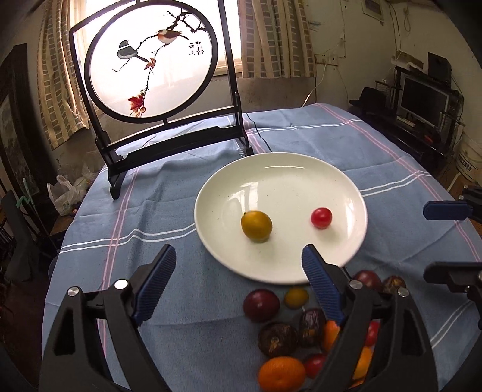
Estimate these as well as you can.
More than 100 mm wide: is that true of the yellow-green fruit near 256,225?
A) Yes
B) No
B)
Which is the far one, the blue cloth or the white plate?
A) the white plate
B) the blue cloth
A)
